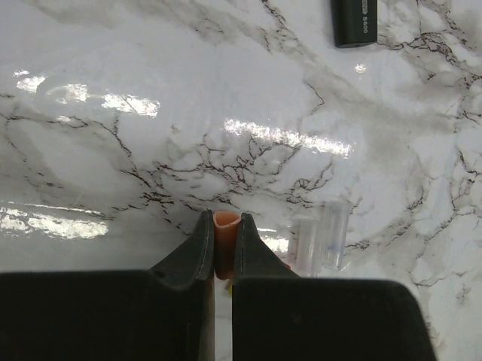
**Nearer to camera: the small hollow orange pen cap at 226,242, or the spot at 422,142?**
The small hollow orange pen cap at 226,242

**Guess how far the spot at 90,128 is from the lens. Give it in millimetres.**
130 millimeters

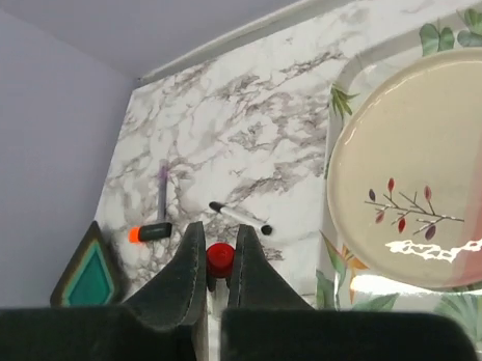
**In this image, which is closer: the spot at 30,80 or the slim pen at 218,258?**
The slim pen at 218,258

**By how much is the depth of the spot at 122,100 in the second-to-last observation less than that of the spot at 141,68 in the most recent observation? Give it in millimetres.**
779 millimeters

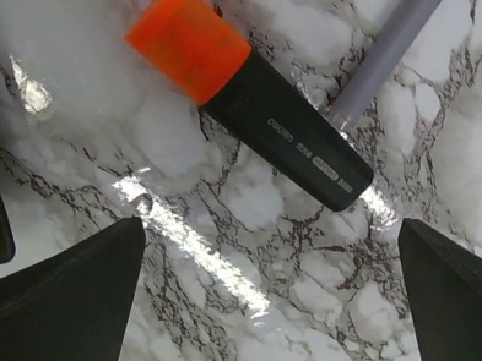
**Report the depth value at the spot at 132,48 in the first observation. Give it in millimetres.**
131 millimeters

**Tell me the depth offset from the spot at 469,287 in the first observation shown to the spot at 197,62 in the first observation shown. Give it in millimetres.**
-87 millimeters

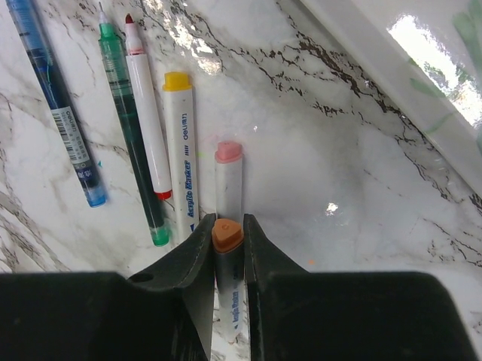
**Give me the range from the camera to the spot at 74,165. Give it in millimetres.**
160 millimeters

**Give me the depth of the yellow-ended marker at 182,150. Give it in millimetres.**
138 millimeters

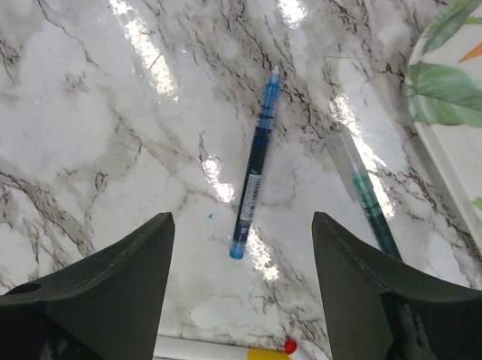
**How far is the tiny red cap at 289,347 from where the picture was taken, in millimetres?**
247 millimeters

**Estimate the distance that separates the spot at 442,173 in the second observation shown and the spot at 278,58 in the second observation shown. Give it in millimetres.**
314 millimeters

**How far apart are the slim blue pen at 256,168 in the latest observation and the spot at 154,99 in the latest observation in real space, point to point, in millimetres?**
73 millimeters

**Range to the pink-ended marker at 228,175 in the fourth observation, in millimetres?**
138 millimeters

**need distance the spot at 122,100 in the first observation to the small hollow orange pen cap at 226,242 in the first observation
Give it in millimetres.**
79 millimeters

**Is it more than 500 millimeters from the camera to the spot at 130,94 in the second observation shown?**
Yes

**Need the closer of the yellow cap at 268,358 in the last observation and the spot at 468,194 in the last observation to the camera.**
The spot at 468,194 in the last observation

